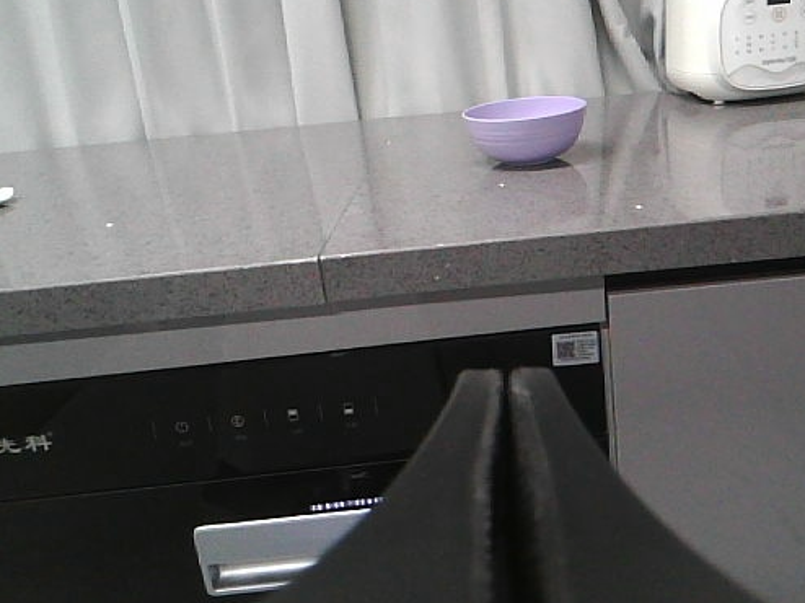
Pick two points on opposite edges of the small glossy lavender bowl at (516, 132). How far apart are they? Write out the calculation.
Real size ≈ 11.4 cm
Endpoints: (471, 136), (580, 127)
Apparent size = √((580 - 471)² + (136 - 127)²) = 109 px
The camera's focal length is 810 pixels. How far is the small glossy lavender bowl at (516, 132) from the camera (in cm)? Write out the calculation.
Depth = focal length · real size / apparent size = 810 · 11.4 / 109 = 84.7 cm
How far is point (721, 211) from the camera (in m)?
0.672
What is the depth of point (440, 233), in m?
0.679
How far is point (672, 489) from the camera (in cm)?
74.7
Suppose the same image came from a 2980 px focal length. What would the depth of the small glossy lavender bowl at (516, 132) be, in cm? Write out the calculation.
Depth = focal length · real size / apparent size = 2980 · 11.4 / 109 = 311.7 cm
